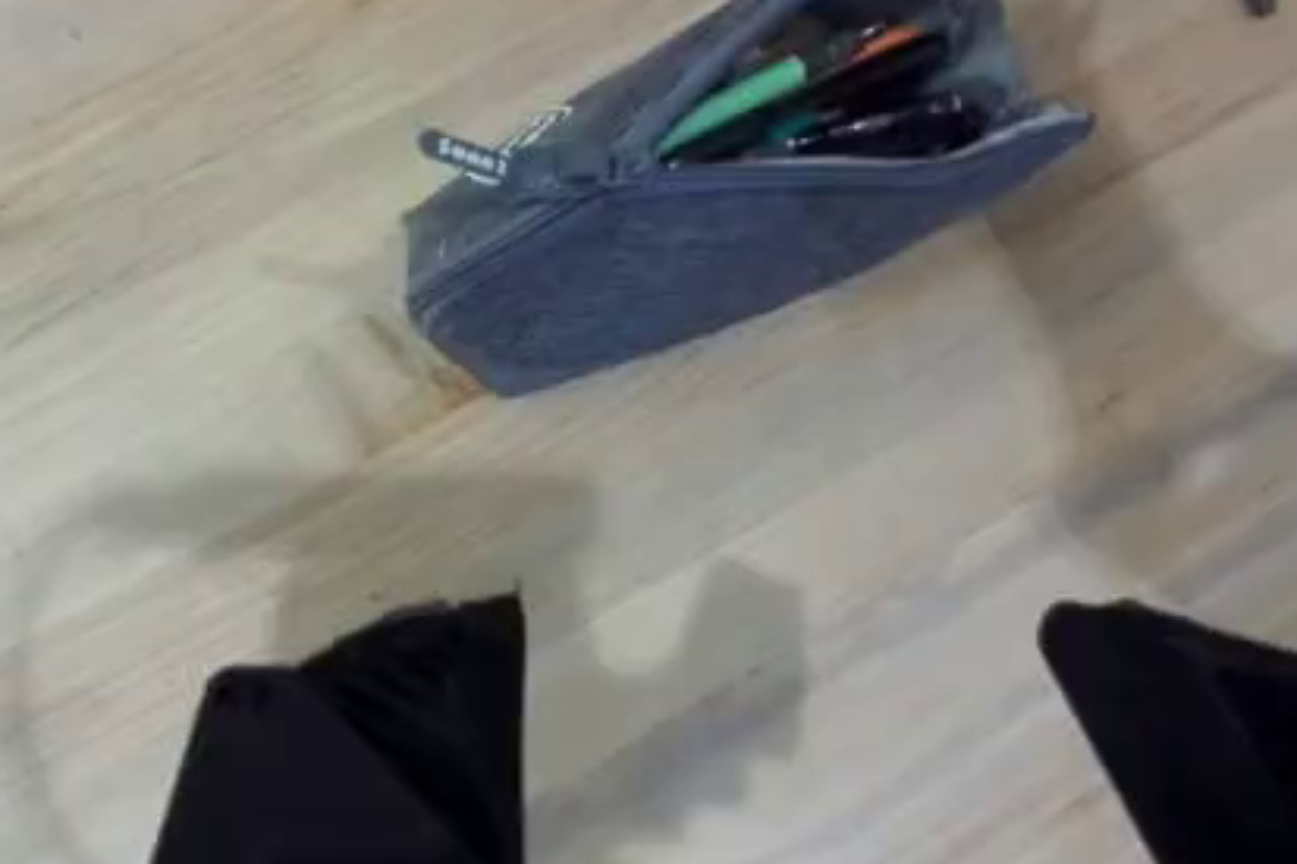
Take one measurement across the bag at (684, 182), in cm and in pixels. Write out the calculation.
True size ≈ 23.8 cm
Endpoints: (408, 309), (1005, 36)
Size in the image = sqrt((1005 - 408)^2 + (309 - 36)^2) = 656 px
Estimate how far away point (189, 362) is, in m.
0.400
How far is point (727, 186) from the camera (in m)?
0.339
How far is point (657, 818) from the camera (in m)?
0.420
